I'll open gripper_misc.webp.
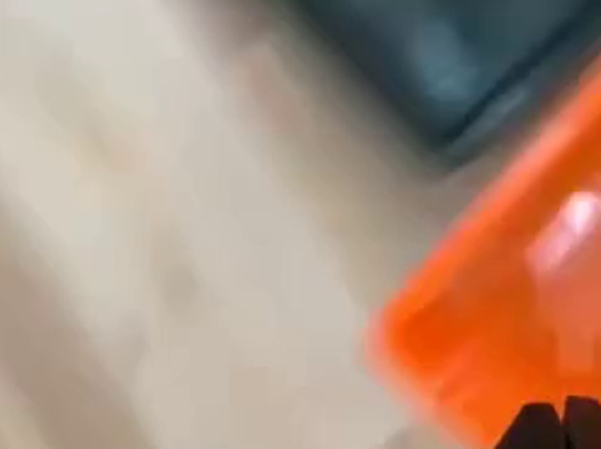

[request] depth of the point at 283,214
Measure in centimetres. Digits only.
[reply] 29.9
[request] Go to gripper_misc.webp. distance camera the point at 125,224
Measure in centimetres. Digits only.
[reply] 31.3
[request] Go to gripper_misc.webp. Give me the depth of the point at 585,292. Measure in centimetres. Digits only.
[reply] 23.9
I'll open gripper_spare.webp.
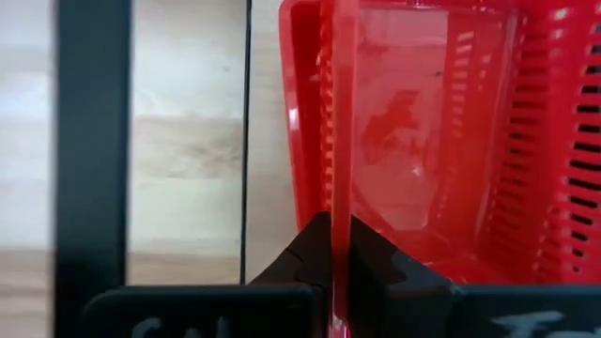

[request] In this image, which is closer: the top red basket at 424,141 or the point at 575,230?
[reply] point at 575,230
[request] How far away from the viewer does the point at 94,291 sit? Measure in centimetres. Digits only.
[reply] 21.8
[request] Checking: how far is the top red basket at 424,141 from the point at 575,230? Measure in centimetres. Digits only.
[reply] 8.4
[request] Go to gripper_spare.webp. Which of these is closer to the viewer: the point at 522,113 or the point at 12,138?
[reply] point at 522,113
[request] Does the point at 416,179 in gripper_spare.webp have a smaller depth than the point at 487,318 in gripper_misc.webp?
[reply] Yes
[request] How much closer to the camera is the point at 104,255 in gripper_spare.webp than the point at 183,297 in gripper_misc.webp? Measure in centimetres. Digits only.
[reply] 8.7
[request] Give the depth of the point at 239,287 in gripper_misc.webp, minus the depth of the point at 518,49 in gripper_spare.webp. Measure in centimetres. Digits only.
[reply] 12.4
